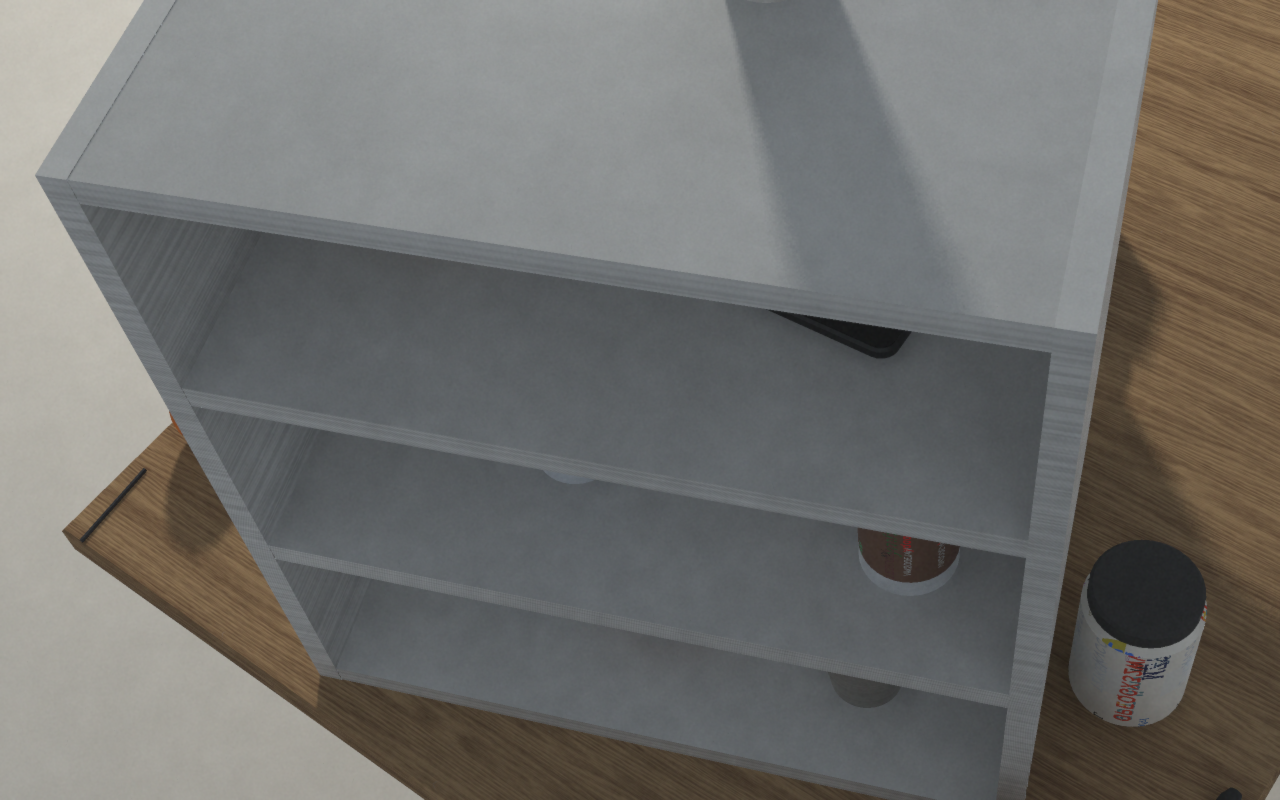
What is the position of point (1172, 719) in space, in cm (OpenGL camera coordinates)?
(33.6, -20.2, -112.2)

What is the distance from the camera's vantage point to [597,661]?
46.22 inches

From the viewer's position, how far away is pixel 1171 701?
1.101 metres

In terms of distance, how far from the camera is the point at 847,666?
3.213 ft

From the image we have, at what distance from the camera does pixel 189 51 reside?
843 millimetres

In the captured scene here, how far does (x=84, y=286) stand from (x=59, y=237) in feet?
0.361

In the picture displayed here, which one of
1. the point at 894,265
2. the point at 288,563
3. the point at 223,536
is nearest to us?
the point at 894,265

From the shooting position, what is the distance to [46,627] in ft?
7.082

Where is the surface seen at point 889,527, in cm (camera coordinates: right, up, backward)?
(11.9, -6.1, -84.8)

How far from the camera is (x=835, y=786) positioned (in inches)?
44.08

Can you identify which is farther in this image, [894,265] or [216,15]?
[216,15]

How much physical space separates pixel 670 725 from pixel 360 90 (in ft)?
1.646

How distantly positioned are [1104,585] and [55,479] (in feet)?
5.278

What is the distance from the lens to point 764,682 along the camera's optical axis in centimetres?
115.1

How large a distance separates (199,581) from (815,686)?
44.7 centimetres

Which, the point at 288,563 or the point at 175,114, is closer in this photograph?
the point at 175,114

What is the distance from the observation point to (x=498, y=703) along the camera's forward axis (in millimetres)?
1164
